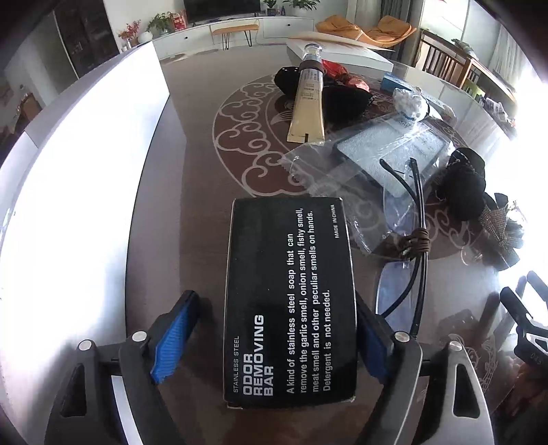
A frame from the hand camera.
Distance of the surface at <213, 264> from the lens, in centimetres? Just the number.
13.3

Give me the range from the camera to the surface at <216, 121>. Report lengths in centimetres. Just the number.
19.8

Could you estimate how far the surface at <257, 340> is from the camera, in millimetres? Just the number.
81

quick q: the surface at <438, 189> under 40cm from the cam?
Yes.

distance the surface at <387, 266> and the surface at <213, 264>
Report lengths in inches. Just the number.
4.6

